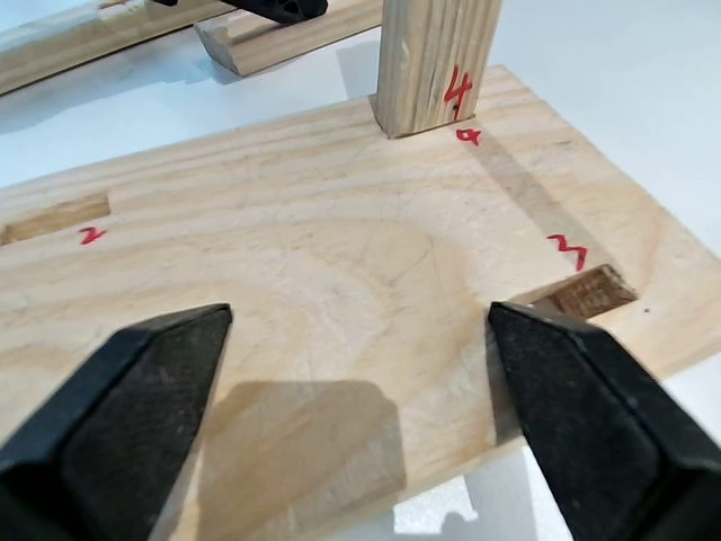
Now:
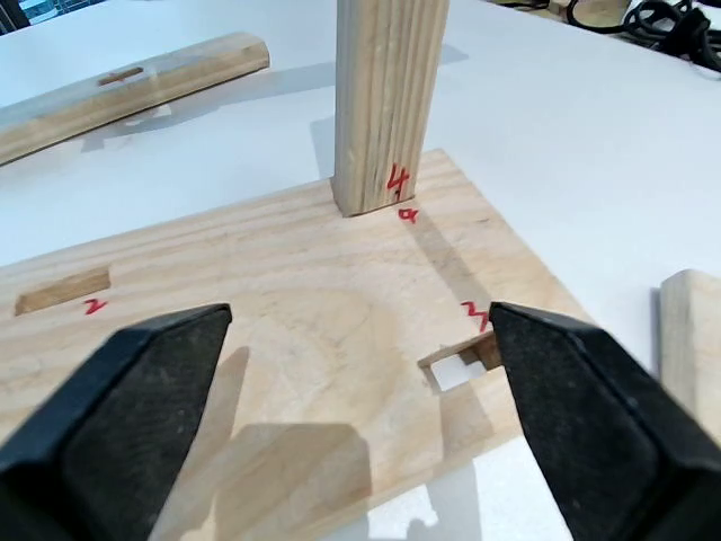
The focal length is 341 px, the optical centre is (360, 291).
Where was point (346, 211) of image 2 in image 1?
[392, 130]
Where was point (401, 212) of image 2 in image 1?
[460, 133]
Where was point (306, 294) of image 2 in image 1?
[350, 225]
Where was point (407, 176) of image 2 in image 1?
[469, 85]
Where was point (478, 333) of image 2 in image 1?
[574, 271]
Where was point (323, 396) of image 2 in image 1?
[379, 343]
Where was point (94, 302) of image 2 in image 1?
[90, 231]
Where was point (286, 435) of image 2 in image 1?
[335, 390]
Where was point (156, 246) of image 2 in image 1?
[164, 169]
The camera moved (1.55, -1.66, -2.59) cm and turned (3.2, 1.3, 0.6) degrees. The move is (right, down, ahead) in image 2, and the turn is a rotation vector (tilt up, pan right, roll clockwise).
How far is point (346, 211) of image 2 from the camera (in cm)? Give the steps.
Match in image 1: (392, 130)
Lens distortion: small
Corrected for the turn = (392, 130) rotated by (-3.2, -1.3, -0.6) degrees = (382, 153)
Parallax in y = 153 - 211 = -58 px
Pixels from centre = 153 - 291 = -138 px
Depth = (focal length × move down - pixels from centre × move ahead) / parallax = (341 × (-1.66) - (-138) × (-2.59)) / (-58) = (-566.06 - 357.42) / (-58) = -923.48 / (-58) = 15.9 cm
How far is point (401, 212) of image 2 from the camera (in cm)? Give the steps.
Match in image 1: (460, 133)
Lens distortion: small
Corrected for the turn = (460, 133) rotated by (-3.2, -1.3, -0.6) degrees = (448, 156)
Parallax in y = 156 - 212 = -56 px
Pixels from centre = 156 - 291 = -135 px
Depth = (focal length × move down - pixels from centre × move ahead) / parallax = (341 × (-1.66) - (-135) × (-2.59)) / (-56) = (-566.06 - 349.65) / (-56) = -915.71 / (-56) = 16.4 cm
